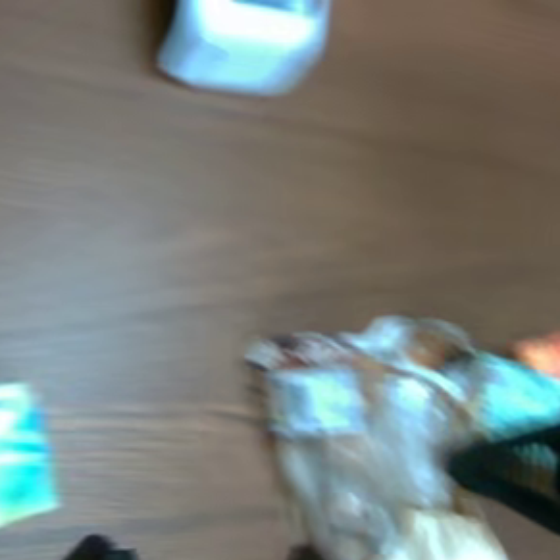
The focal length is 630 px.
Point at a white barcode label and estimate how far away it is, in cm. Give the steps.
Pixel: (316, 393)
Edge pixels: (272, 403), (362, 400)
Size in the image = sqrt((362 - 272)^2 + (403 - 400)^2) = 90 px
Real size: about 6.5 cm
Depth = focal length * real size / size in the image = 630 * 6.5 / 90 = 45.5 cm
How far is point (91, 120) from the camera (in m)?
0.40
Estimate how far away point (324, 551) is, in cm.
45.1
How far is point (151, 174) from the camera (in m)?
0.41
